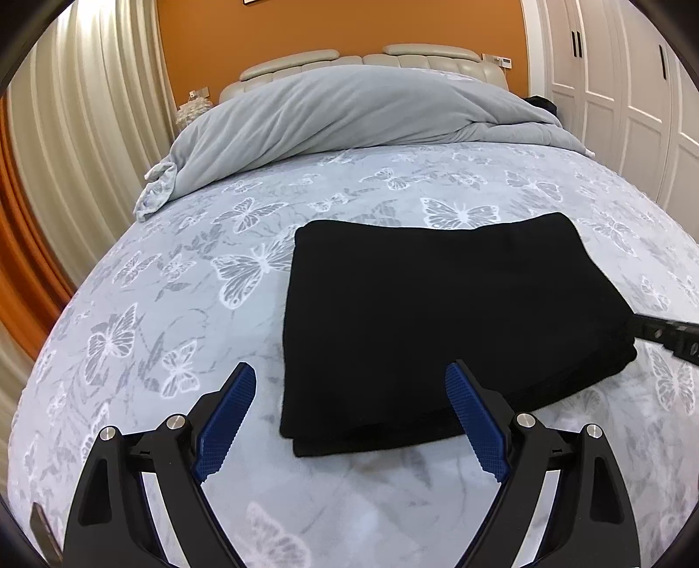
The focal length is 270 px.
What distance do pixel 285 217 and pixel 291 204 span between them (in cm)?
5.1

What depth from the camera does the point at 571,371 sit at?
0.450ft

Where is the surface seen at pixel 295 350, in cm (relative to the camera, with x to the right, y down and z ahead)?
(-3.8, 3.9, 18.5)

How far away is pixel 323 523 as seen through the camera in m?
0.126

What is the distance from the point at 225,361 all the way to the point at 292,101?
679 millimetres

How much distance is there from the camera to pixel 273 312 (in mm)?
271

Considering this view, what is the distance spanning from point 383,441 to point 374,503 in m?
0.045

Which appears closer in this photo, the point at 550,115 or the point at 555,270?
the point at 555,270

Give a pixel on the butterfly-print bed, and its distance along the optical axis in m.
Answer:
[174, 306], 0.301 m

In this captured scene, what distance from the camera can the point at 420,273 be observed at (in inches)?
8.39

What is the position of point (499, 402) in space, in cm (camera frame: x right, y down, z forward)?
(5.1, 3.7, 7.8)

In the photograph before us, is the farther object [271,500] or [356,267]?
[356,267]

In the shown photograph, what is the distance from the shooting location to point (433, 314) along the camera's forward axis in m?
0.181

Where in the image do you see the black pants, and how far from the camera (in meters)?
[445, 323], 0.174 meters

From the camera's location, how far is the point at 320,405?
0.506 ft

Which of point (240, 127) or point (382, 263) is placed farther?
point (240, 127)

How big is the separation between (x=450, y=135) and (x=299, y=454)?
2.844 feet

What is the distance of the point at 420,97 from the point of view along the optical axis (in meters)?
0.599

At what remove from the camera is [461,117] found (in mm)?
656
